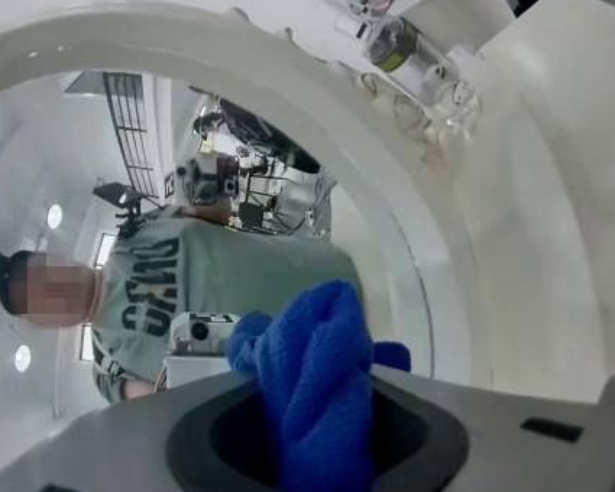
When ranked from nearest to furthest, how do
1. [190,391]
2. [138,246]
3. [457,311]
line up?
[190,391] → [457,311] → [138,246]

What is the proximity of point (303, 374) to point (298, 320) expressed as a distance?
0.071 ft

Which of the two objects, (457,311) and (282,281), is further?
(282,281)

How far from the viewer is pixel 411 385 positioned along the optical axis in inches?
2.83

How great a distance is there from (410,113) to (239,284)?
0.425 meters

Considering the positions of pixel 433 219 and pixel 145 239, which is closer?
pixel 433 219

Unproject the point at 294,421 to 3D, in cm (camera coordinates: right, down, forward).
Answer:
(-0.5, 6.1, 6.3)

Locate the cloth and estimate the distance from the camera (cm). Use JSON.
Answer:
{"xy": [319, 413], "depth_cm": 6.4}

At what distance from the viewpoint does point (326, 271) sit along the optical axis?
0.535 metres

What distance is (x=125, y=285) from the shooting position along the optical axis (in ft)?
1.393

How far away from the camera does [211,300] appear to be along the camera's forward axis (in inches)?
16.71

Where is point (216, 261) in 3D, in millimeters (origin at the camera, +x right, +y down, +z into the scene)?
(-201, 33, 461)

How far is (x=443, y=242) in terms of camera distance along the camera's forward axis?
17.3cm

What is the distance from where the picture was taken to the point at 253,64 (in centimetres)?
16.7

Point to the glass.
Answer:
(22, 232)

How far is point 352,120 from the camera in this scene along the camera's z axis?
183 millimetres

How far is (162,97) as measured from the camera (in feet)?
9.722

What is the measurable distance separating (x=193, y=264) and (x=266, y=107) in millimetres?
375

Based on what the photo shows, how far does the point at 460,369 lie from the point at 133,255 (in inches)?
25.23
